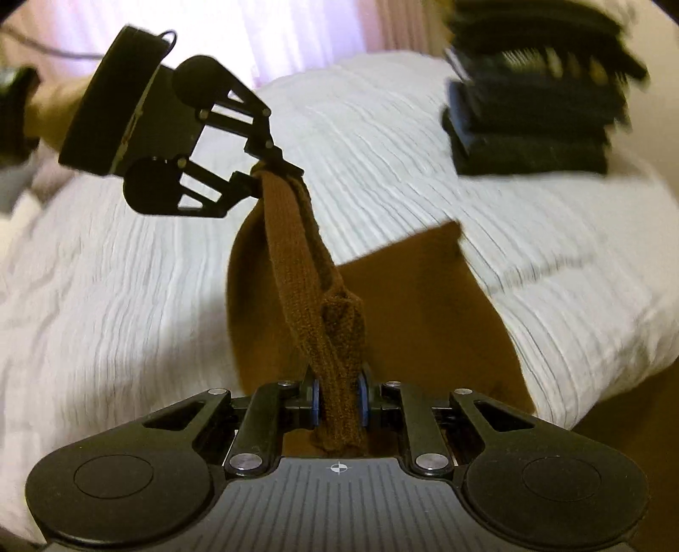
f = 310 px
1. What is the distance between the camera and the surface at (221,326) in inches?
14.9
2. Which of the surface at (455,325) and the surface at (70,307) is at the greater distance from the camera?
surface at (70,307)
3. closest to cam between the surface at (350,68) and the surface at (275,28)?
surface at (350,68)
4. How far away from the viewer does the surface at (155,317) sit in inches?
16.2
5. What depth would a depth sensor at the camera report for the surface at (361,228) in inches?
17.3
